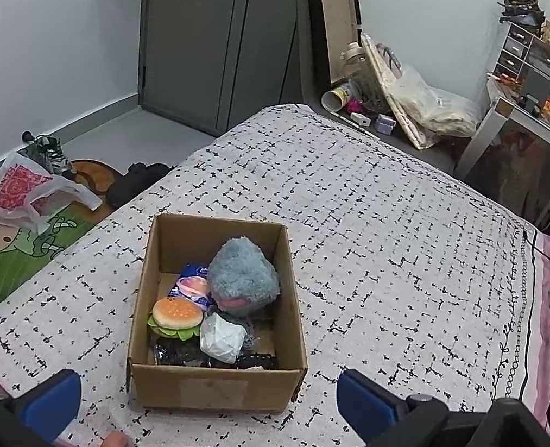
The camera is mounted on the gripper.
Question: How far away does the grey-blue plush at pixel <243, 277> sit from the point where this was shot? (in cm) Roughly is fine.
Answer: Depth: 42 centimeters.

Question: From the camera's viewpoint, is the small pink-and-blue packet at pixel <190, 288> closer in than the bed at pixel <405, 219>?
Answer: yes

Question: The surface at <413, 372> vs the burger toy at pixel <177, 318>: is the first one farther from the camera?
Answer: yes

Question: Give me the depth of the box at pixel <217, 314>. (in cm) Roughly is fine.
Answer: Close to 41 centimeters.

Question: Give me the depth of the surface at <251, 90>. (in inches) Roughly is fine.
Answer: Close to 63 inches.

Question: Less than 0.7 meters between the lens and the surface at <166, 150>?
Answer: no

